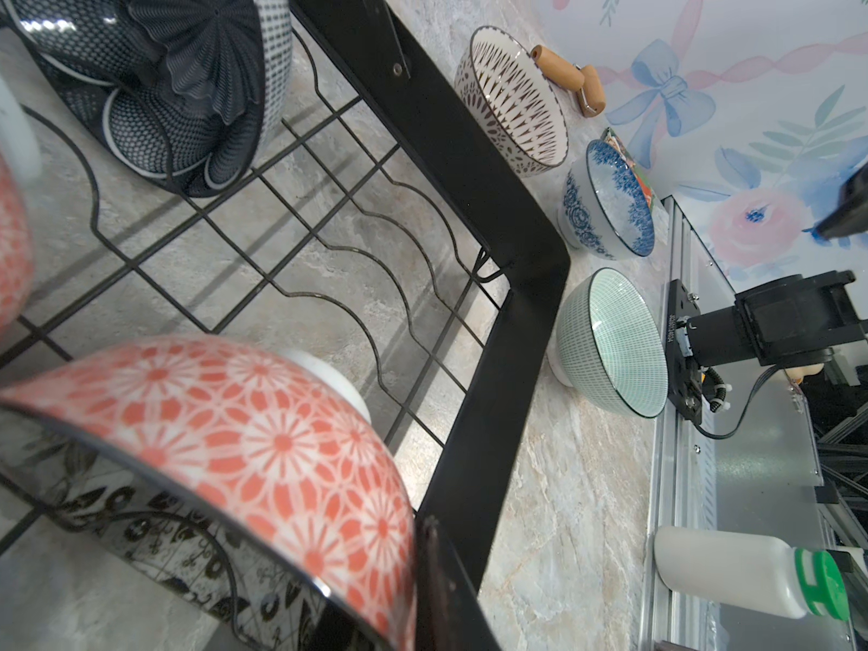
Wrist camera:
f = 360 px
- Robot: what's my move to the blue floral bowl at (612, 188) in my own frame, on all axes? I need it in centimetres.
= right by 22.9, up by 3.9, forward by 36.1
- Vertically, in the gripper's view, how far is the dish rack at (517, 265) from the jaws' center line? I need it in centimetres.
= up by 0.8
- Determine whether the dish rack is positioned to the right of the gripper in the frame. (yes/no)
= yes
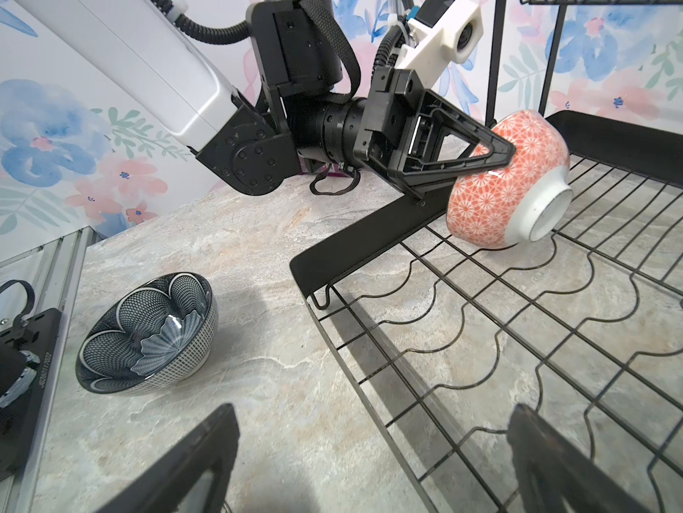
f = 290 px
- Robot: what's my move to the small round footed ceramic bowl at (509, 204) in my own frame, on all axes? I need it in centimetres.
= right by 9.9, up by 2.4, forward by 14.9
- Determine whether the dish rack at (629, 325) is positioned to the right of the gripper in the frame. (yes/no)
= yes
